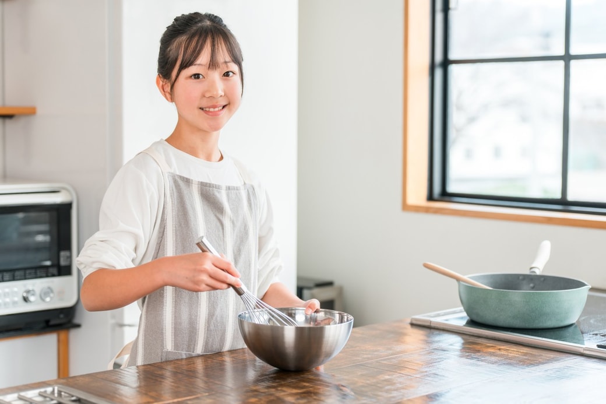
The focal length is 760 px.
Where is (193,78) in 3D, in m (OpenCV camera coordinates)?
(-0.22, -0.24, 1.49)

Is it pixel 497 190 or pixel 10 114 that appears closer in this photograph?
pixel 10 114

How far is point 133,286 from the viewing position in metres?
1.31

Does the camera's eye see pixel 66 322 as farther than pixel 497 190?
No

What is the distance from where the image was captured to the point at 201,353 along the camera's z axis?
148 centimetres

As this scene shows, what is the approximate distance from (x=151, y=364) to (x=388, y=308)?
82.9 inches

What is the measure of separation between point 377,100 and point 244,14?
87cm

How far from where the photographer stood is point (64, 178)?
2.54 m

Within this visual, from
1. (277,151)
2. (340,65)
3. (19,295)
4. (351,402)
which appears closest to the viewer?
(351,402)

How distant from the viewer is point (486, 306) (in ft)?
5.19

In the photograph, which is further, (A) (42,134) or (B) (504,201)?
(B) (504,201)

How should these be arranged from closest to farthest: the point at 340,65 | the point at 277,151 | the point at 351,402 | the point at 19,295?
the point at 351,402 < the point at 19,295 < the point at 277,151 < the point at 340,65

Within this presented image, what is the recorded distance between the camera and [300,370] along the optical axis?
1235 mm

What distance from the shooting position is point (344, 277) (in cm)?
348

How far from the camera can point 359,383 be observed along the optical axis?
1.19 metres

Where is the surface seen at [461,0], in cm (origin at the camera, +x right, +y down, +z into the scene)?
(68, -86, 325)

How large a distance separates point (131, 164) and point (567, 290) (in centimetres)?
93

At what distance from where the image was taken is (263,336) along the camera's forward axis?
47.2 inches

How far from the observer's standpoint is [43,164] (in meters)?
2.64

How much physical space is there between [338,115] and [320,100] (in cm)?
13

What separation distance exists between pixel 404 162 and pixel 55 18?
4.90 ft

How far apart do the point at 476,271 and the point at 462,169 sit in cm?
52

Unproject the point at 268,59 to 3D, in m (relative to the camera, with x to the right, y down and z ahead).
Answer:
(-0.12, -0.51, 2.73)
